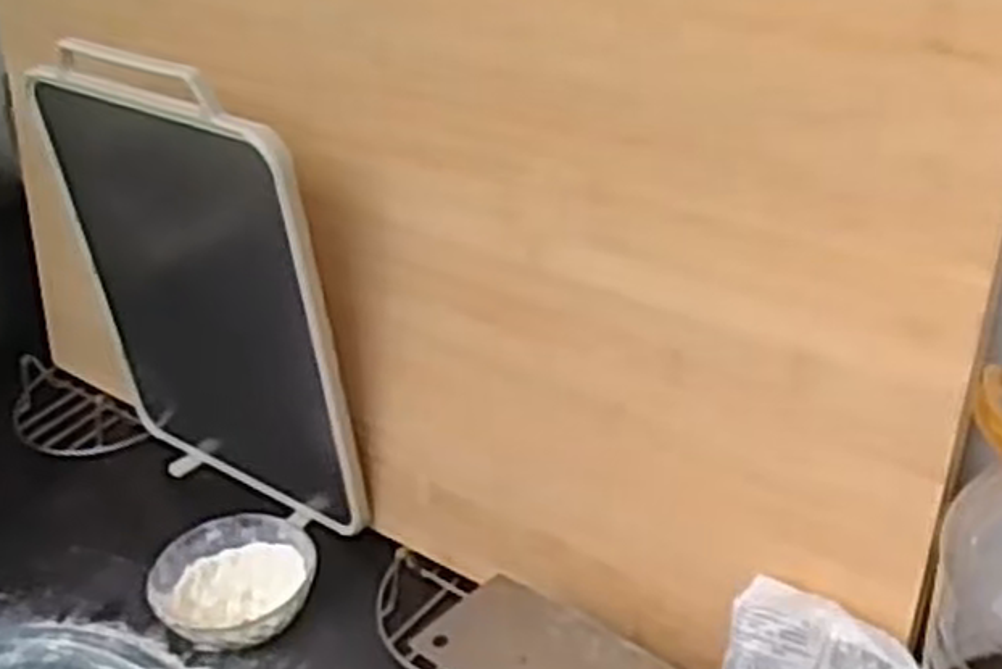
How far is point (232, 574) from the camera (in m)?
0.900
